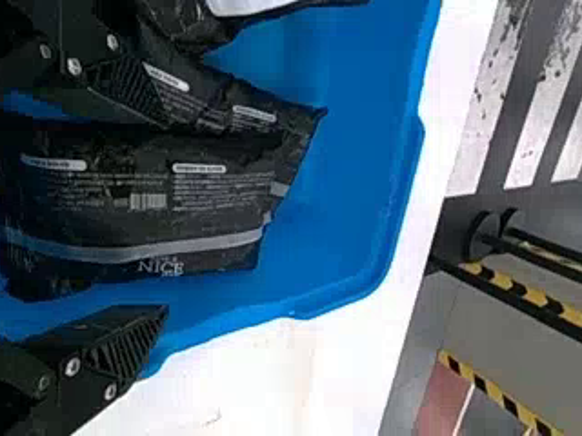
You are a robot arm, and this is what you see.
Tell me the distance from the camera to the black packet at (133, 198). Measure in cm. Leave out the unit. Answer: 16.3
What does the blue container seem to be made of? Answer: Smooth plastic
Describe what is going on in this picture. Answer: A black two-fingered gripper reaches over a container holding dark packets with pale printing. The container rests on a white surface. To the right, the floor and some black bars with yellow and black striped markings can be seen.
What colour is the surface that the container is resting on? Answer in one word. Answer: White
